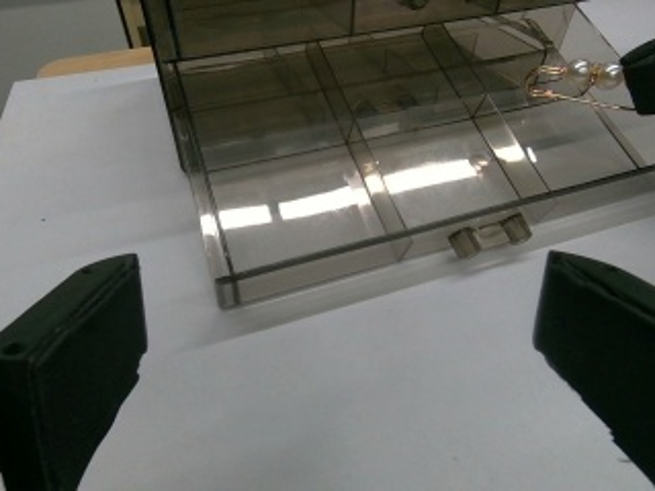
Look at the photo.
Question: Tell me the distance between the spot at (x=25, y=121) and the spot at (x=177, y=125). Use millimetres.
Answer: 138 millimetres

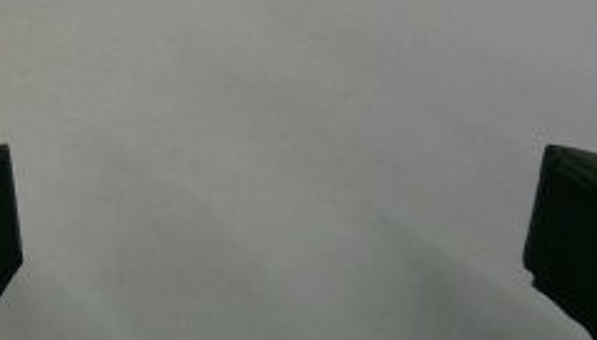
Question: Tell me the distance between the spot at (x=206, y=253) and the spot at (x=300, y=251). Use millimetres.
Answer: 21 millimetres

